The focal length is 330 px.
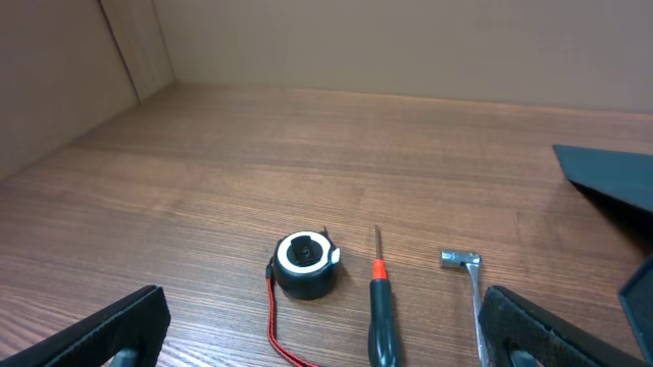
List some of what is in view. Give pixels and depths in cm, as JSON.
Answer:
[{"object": "screwdriver", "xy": [380, 316], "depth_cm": 24.2}, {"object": "tape measure", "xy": [304, 266], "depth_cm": 26.4}, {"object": "wrench", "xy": [474, 269], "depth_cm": 28.4}]

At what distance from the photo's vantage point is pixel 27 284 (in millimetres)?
299

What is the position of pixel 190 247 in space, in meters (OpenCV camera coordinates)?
(-0.137, 0.062, 0.328)

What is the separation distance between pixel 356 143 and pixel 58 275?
36.6 cm

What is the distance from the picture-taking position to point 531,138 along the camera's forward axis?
0.465 meters

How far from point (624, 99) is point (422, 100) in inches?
11.92

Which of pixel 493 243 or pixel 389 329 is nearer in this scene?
pixel 389 329

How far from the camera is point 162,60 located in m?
0.684

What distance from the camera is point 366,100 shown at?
588mm

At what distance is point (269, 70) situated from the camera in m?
0.644

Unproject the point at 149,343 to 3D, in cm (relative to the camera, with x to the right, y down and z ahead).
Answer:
(-4.7, 4.2, 8.6)

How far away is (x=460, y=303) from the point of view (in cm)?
26.7

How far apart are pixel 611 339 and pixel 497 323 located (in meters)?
0.233

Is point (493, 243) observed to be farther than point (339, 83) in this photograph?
No

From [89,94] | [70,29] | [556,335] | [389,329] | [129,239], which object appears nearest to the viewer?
[556,335]

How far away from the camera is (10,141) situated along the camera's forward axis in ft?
1.473

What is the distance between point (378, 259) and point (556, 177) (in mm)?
261

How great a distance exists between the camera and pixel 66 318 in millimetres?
270
